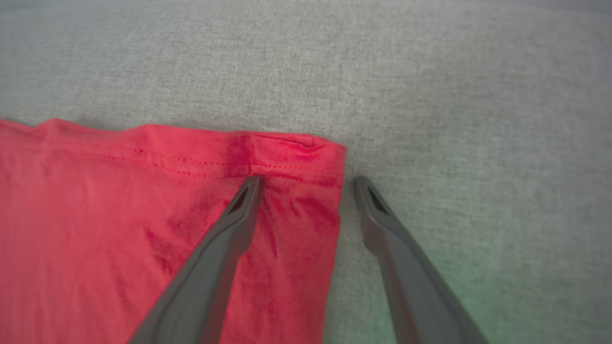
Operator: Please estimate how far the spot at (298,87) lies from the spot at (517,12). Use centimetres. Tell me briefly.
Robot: Going straight from the spot at (298,87) to the spot at (517,12) covers 11.7cm.
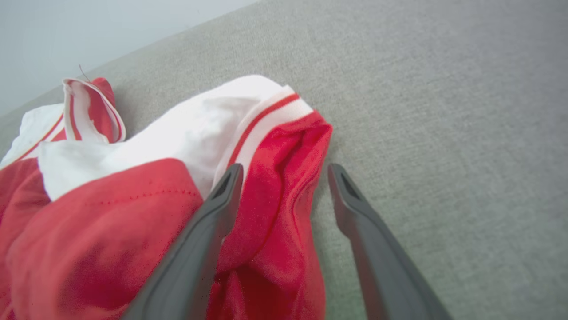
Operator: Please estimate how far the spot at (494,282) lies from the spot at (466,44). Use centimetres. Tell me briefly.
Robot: Going straight from the spot at (494,282) to the spot at (466,44) covers 16.2cm.
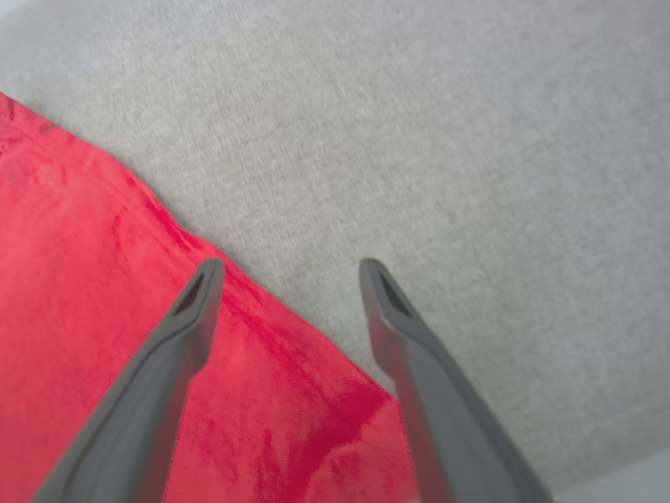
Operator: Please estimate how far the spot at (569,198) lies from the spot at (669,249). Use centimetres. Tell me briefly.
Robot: Going straight from the spot at (569,198) to the spot at (669,249) covers 3.9cm.
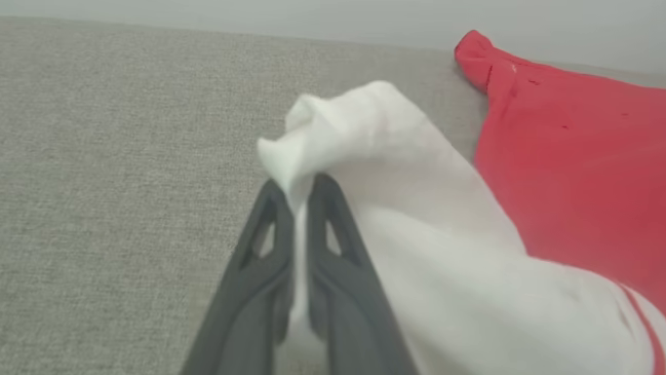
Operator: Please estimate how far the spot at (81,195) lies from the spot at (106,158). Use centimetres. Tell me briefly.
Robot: Going straight from the spot at (81,195) to the spot at (106,158) covers 2.6cm.
